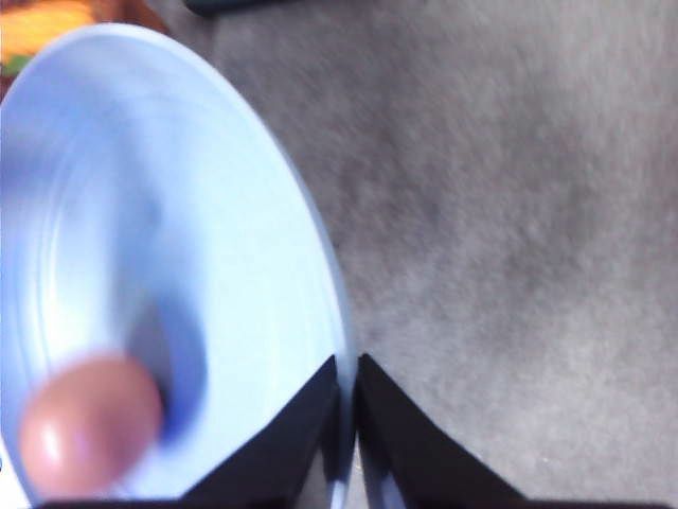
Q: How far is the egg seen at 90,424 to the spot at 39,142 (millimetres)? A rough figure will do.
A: 105mm
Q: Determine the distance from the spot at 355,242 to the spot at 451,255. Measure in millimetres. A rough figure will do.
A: 49mm
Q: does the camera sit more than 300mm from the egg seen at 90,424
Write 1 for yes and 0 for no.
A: 0
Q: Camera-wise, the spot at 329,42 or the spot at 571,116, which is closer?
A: the spot at 571,116
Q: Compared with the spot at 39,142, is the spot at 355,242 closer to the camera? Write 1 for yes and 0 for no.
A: 0
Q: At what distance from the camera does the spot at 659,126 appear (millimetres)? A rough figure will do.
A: 163mm
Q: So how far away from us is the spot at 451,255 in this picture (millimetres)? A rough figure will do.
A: 203mm
